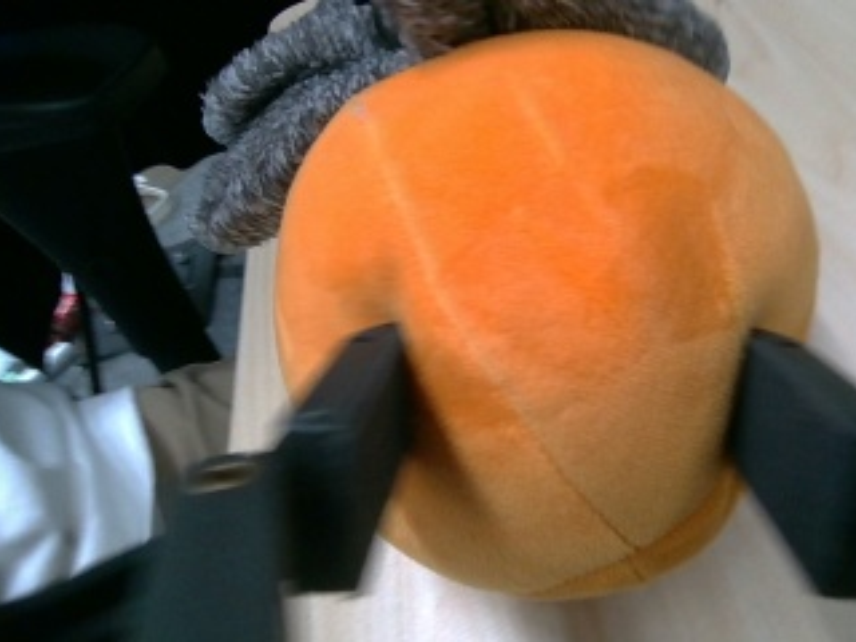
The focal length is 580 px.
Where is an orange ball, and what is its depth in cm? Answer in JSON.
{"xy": [547, 292], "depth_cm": 8.3}
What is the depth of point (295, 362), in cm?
10.5
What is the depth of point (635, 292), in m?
0.08
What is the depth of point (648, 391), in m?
0.08
